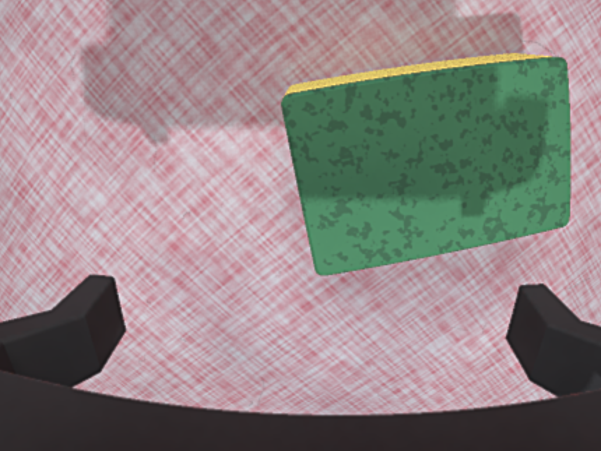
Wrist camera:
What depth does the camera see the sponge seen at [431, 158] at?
Its depth is about 131 millimeters.
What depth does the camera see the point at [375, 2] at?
Its depth is about 147 millimeters.
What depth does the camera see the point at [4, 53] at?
Its depth is about 155 millimeters.
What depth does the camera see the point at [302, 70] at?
Its depth is about 159 millimeters.
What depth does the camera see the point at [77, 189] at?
Its depth is about 179 millimeters.
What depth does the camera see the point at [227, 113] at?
Its depth is about 166 millimeters.
